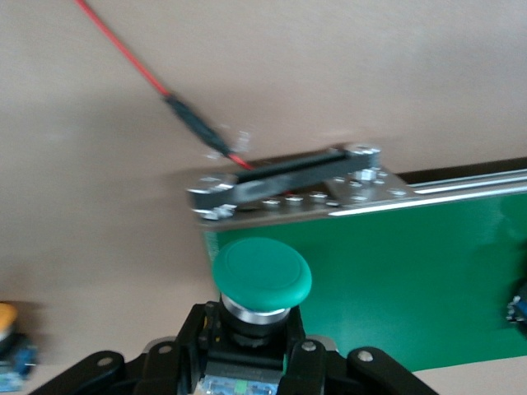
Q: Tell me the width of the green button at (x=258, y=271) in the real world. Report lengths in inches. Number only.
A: 1.5
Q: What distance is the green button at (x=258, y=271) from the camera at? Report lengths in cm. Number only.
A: 12.4
